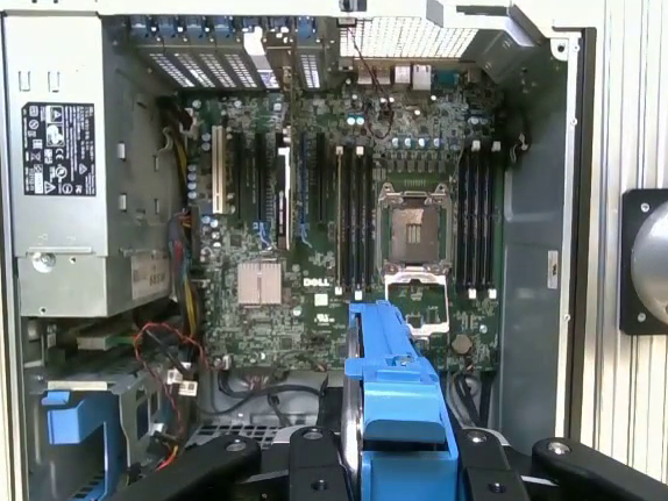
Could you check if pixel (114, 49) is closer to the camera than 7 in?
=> No.
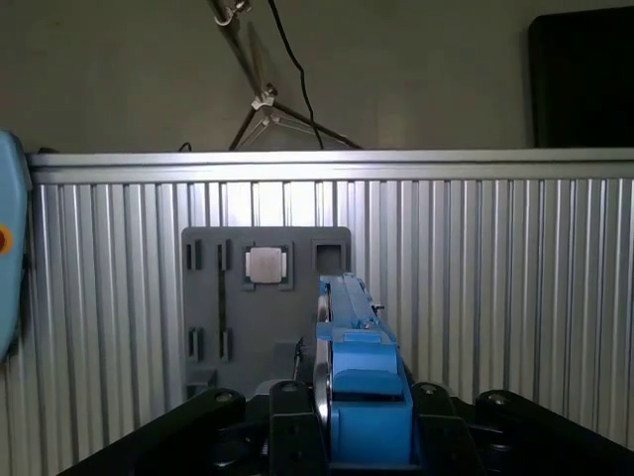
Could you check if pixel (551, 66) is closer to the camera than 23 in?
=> No.
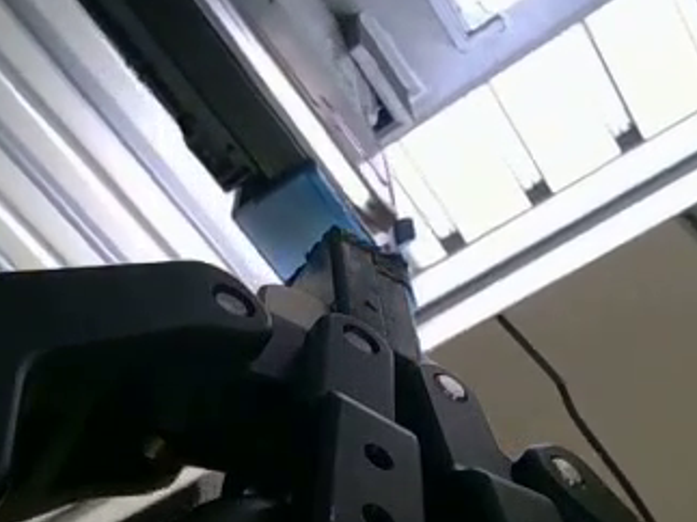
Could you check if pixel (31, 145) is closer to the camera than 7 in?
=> No.
